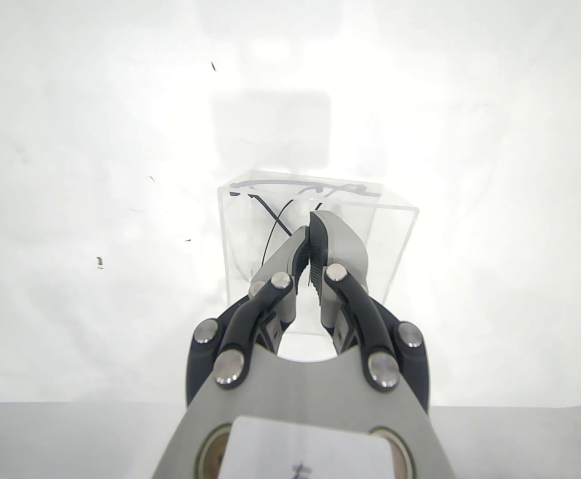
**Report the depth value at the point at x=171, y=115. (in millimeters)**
115 mm.

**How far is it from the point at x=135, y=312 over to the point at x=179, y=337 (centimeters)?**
4.6 cm.

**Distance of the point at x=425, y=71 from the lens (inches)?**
4.1 in.

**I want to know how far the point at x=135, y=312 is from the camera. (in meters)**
0.183 m.

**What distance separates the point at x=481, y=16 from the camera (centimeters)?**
9.5 cm.

